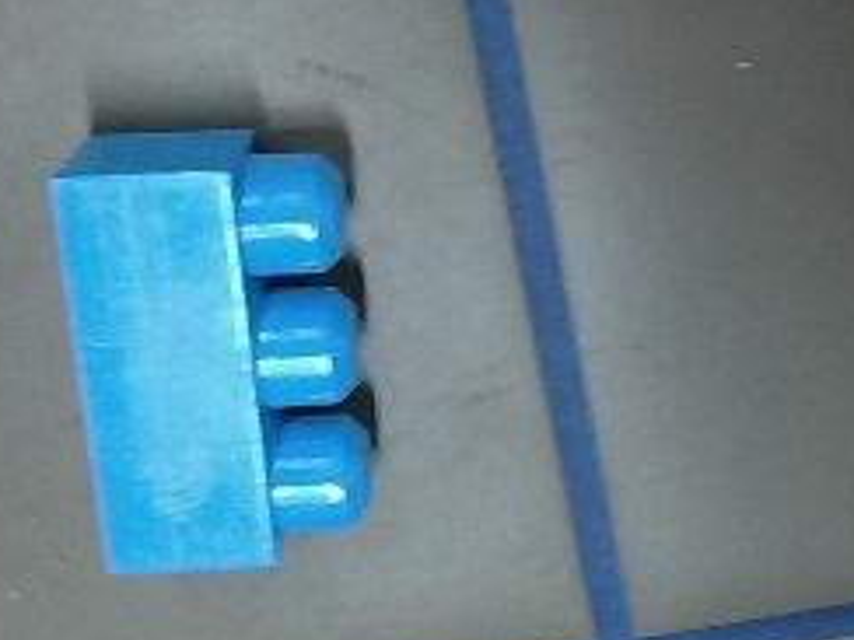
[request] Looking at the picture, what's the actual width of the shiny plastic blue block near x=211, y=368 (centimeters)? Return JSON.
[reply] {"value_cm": 5.8}
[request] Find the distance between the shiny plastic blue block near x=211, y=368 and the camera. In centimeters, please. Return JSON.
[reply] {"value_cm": 35.0}
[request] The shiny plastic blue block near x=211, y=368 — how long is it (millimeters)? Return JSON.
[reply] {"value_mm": 98}
